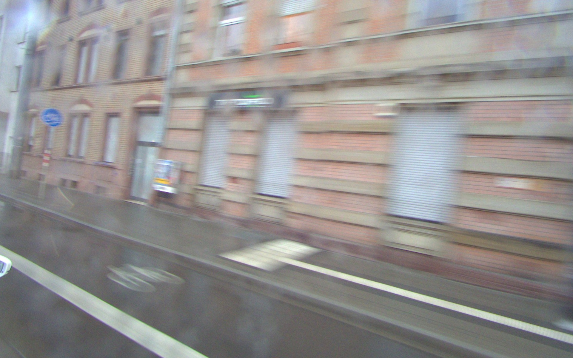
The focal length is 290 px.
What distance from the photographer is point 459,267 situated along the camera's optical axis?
5.64 meters

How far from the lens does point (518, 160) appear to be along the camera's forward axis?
17.5 feet

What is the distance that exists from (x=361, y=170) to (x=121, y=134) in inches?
382

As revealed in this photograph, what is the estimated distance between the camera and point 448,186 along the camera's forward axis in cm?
612

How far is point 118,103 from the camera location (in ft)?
38.9

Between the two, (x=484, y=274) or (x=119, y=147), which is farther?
(x=119, y=147)

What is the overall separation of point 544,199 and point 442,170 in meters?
1.70

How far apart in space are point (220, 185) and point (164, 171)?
2067 mm

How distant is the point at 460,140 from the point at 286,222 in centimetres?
441

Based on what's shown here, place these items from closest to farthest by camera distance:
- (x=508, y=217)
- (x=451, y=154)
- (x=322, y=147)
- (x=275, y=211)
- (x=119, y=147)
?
(x=508, y=217), (x=451, y=154), (x=322, y=147), (x=275, y=211), (x=119, y=147)

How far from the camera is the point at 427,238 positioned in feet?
20.0

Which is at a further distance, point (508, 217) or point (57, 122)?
point (57, 122)

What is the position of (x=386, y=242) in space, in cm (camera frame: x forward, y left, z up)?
(651, -217, -117)

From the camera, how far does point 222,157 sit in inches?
368

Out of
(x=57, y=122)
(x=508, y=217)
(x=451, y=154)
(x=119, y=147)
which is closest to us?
(x=508, y=217)

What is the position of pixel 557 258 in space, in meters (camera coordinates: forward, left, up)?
(4.99, -4.56, -1.16)

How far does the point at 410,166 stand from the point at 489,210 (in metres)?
1.69

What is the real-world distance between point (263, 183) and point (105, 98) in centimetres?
860

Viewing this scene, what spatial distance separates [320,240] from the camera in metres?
6.97

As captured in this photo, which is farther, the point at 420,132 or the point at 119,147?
the point at 119,147

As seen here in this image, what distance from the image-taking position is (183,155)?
984 centimetres

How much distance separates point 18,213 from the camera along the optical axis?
30.0 feet

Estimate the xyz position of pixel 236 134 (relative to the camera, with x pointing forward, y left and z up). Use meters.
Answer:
(8.78, 1.53, 1.50)
